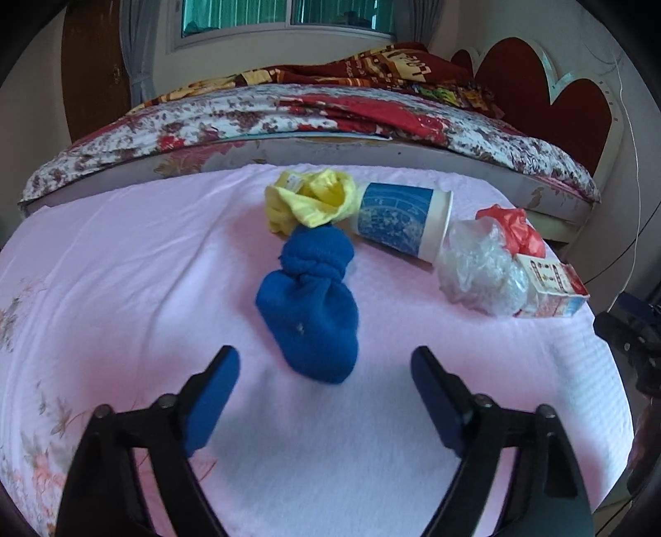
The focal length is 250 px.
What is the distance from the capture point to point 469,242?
0.550 feet

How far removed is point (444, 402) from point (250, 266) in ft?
0.60

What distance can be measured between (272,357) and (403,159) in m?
0.42

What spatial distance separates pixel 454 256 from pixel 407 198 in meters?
0.06

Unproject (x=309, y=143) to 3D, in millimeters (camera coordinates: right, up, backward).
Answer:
(-24, 237, -387)

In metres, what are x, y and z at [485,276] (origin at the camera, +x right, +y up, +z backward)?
(0.126, 0.004, -0.166)

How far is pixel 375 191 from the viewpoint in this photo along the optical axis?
0.21 metres

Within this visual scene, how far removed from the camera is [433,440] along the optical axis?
12.2cm

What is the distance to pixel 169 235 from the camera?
238mm

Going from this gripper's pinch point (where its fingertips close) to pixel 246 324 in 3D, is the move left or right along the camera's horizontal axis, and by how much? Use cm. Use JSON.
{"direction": "left", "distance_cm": 5.5}

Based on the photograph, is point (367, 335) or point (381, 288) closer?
point (367, 335)

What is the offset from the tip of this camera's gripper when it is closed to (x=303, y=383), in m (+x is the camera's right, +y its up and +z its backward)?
(-0.012, -0.029, -0.017)

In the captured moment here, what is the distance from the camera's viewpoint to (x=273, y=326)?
6.16 inches

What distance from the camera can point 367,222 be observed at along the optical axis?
0.704 ft

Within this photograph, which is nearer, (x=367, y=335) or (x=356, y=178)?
(x=367, y=335)

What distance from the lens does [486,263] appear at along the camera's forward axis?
6.52 inches

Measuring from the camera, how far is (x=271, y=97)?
34.7cm

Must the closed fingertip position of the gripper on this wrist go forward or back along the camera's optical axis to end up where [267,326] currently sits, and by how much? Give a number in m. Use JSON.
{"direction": "forward", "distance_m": 0.032}

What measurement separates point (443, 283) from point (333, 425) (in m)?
0.14

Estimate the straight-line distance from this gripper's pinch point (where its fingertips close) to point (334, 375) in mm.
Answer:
26

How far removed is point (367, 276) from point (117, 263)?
0.851 feet

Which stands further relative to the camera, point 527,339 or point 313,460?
point 527,339

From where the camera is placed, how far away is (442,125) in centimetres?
39.8

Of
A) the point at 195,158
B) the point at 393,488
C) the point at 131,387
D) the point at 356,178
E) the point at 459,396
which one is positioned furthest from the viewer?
the point at 195,158

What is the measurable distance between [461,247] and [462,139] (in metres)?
0.38

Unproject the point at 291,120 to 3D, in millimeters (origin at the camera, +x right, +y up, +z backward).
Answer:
(-54, 276, -368)

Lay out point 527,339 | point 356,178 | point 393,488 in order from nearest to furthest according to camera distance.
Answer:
point 393,488
point 527,339
point 356,178
